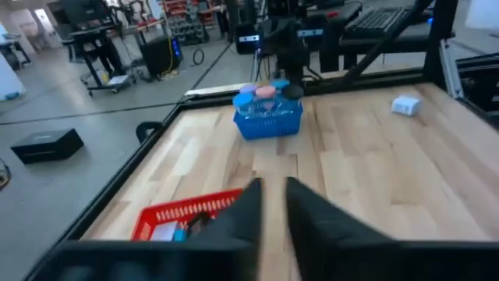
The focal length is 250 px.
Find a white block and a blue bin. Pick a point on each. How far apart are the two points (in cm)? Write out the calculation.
White block: at (406, 105), depth ~ 54.2 cm
Blue bin: at (268, 118), depth ~ 54.4 cm
Difference in the image plane ~ 30.0 cm
Depth difference = 54.4 - 54.2 = 0.2 cm
Total distance = sqrt(difference in the image plane**2 + depth difference**2) = sqrt(30.0**2 + 0.2**2) = 30.0 cm
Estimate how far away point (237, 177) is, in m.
0.477
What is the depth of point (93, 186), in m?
1.972
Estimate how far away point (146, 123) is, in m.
0.678
